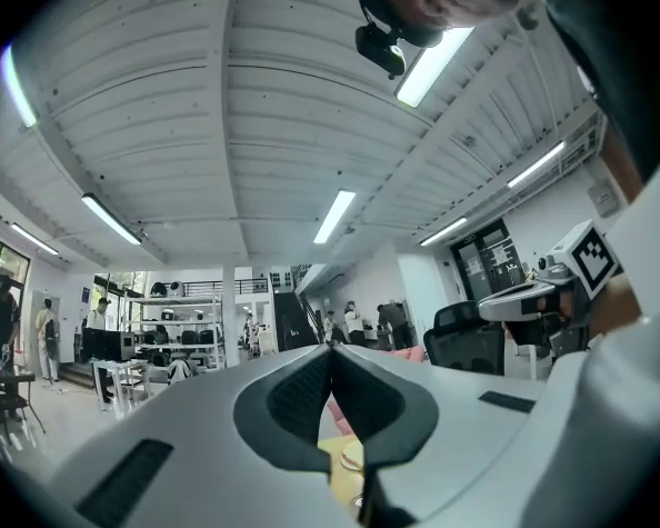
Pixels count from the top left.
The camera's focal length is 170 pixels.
Q: please estimate depth for the ceiling seen at (x=248, y=118)
(Unit: feet) Roughly is fine. Tell me briefly.
A: It's 4ft away.
Q: what's the real distance the surface at (x=357, y=206) to the ceiling seen at (x=248, y=118)
(Unit: feet) Roughly is fine. Tell me briefly.
A: Straight line: 6ft.
Q: Out of the surface at (x=196, y=300) and the surface at (x=345, y=272), which is closer in? Tell me briefly.
A: The surface at (x=196, y=300) is closer.
